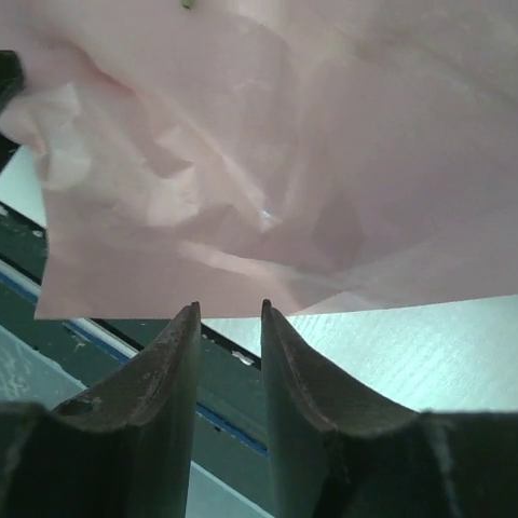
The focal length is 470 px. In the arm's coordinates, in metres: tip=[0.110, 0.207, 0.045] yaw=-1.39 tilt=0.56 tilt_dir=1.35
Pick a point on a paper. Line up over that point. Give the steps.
Paper: pixel (346, 155)
Where the gripper would land: (282, 247)
Offset right in the picture ≈ 0.018 m
Offset up in the picture ≈ 0.041 m
Picture right, in the arm's axes = (cos(yaw), sin(yaw)) = (cos(-1.39), sin(-1.39)) = (0.180, -0.984)
Picture up, in the arm's axes = (-sin(yaw), cos(yaw)) = (0.984, 0.180)
Move = offset right × picture right + offset up × picture up = 0.018 × (0.180, -0.984) + 0.041 × (0.984, 0.180) = (0.044, -0.010) m
New position = tip + move = (0.110, 0.207) + (0.044, -0.010) = (0.154, 0.197) m
Distance to move = √(0.044² + (-0.010)²) = 0.045 m
Already lined up (within 0.02 m)? 0.045 ≥ 0.02, so no
